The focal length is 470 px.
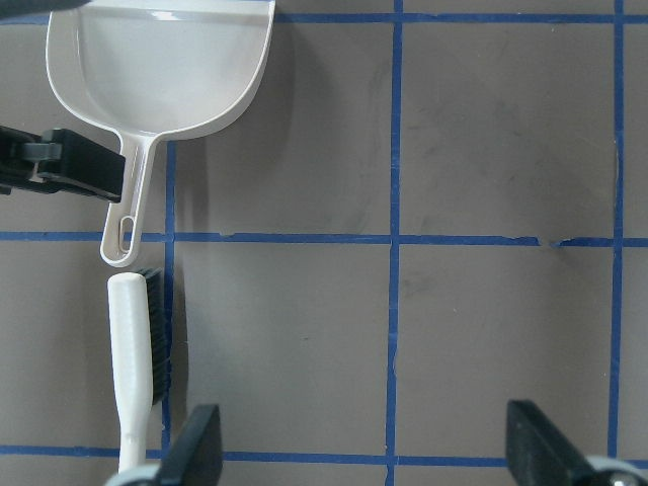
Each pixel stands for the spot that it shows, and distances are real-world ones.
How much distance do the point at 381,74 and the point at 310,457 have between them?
0.420 meters

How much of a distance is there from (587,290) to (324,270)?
281 mm

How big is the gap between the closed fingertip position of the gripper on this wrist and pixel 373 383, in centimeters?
35.8

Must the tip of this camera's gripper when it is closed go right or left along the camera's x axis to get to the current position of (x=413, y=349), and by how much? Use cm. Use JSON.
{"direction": "right", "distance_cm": 7.9}

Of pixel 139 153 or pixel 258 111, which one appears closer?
pixel 139 153

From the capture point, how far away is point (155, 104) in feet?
1.666

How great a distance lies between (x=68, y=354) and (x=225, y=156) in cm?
27.8

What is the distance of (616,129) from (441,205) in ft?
0.659

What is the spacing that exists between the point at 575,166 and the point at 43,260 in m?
0.585

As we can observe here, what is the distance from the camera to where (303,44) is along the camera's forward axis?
50.3 centimetres

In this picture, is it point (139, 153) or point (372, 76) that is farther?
point (372, 76)

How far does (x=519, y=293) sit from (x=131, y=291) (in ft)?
1.306

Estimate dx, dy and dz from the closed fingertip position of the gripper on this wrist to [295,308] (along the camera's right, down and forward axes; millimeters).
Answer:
(-49, 14, 346)

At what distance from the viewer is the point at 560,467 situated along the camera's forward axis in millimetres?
112

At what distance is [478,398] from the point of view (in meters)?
0.501

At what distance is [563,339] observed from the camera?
498 mm

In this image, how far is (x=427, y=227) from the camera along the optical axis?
50.1 cm

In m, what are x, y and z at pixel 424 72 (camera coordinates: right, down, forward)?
(0.101, -0.179, 0.500)

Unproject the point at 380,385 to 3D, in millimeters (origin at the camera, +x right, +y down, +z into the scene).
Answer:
(54, 157, 503)

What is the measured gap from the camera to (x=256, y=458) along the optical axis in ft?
1.665

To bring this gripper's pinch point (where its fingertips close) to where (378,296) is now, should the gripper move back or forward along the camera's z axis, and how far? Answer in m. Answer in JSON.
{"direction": "forward", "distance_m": 0.343}

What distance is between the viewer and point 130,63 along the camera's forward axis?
0.508 m

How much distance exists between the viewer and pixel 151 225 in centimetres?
50.9

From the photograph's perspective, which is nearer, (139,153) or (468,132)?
(139,153)

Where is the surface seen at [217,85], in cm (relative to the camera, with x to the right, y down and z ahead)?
(-12.2, -16.7, 50.6)
